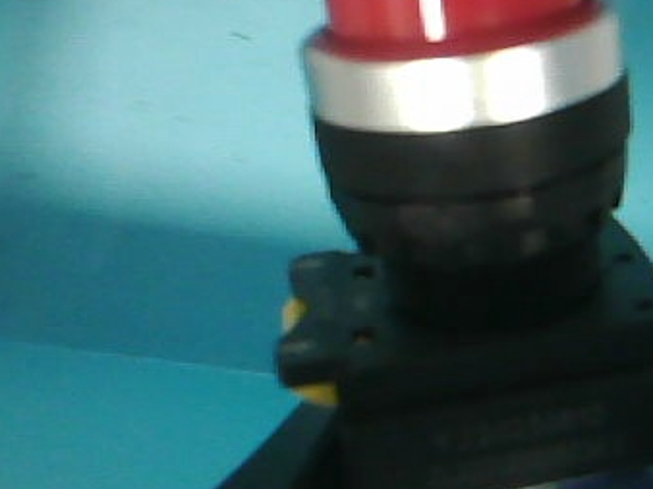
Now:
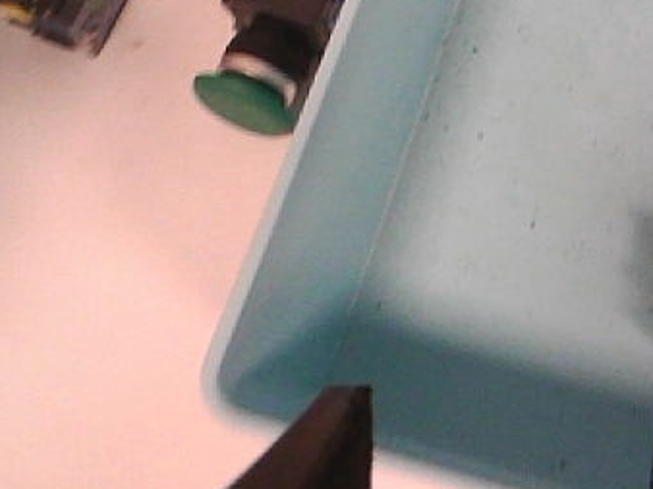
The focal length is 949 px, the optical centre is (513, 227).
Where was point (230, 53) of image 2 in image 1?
out of view
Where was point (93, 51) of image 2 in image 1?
out of view
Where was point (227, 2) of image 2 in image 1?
out of view
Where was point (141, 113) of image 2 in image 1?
out of view
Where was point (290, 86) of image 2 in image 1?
out of view
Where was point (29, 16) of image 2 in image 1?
out of view
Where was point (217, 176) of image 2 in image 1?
out of view
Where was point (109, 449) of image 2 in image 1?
out of view
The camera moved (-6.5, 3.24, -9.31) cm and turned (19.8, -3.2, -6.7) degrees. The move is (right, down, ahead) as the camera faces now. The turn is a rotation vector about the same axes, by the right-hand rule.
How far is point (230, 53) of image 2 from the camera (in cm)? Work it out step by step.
In image 1: out of view, so can't triangulate
Depth by eye ≈ 34.4 cm
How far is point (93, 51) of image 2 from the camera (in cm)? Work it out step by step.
In image 1: out of view, so can't triangulate
Depth by eye ≈ 37.3 cm
